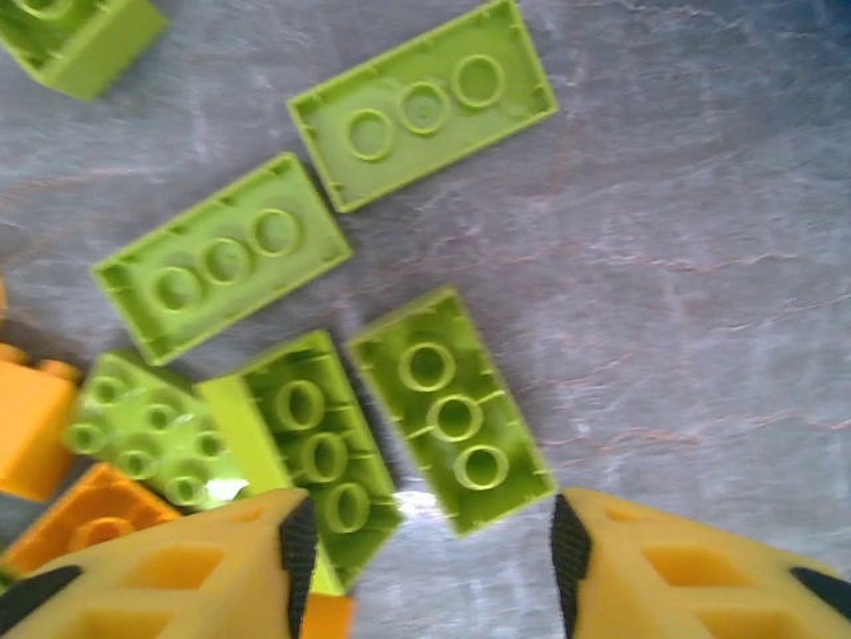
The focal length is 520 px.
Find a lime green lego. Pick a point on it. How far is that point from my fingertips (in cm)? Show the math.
Where the fingertips would meet: pixel (432, 510), depth ≈ 9.3 cm
Lime green lego: pixel (263, 236), depth ≈ 14.4 cm
Ahead = object depth - fingertip depth = 14.4 - 9.3 = 5.1 cm
Right of the fingertips ≈ -4.7 cm
Down from the fingertips ≈ -5.7 cm
Total distance = sqrt(ahead^2 + right^2 + down^2) = sqrt(5.1^2 + (-4.7)^2 + (-5.7)^2) = 9.0 cm
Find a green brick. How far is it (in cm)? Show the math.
Location: (466, 85)
Opposite edges: (313, 159), (535, 51)
Span in the image = sqrt((535 - 313)^2 + (159 - 51)^2) = 247 px
Actual span ≈ 6.4 cm
Depth = focal length * actual span / span in the image = 520 * 6.4 / 247 = 13.5 cm
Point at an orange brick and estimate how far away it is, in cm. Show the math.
Location: (36, 396)
Opposite edges: (39, 365), (39, 499)
Span in the image = 499 - 365 = 134 px
Actual span ≈ 3.9 cm
Depth = focal length * actual span / span in the image = 520 * 3.9 / 134 = 15.1 cm
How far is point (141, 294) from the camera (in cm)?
14.7
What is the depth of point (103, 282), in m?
0.144
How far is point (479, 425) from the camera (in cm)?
14.3
